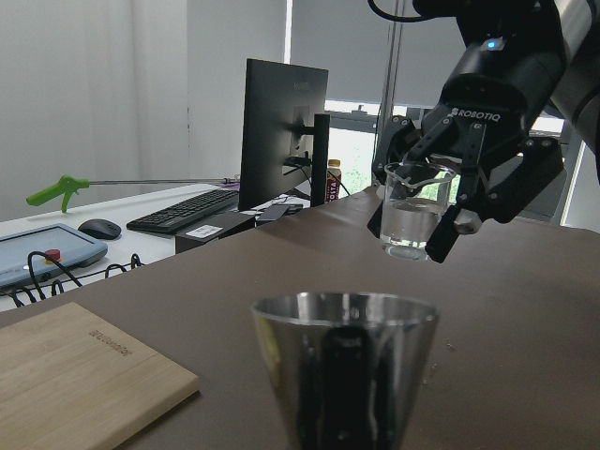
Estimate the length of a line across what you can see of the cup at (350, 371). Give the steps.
Real size ≈ 5.9 cm
Endpoints: (268, 371), (421, 371)
Size in the image = 421 − 268 = 153 px
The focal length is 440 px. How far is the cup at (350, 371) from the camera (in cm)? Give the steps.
Distance from the camera = focal length × real size ÷ size in the image = 440 × 5.9 ÷ 153 = 17.0 cm
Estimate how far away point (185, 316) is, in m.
0.588
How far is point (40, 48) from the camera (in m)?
2.273
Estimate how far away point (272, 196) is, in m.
1.071
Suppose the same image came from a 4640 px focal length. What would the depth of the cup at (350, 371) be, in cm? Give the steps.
Distance from the camera = focal length × real size ÷ size in the image = 4640 × 5.9 ÷ 153 = 178.9 cm
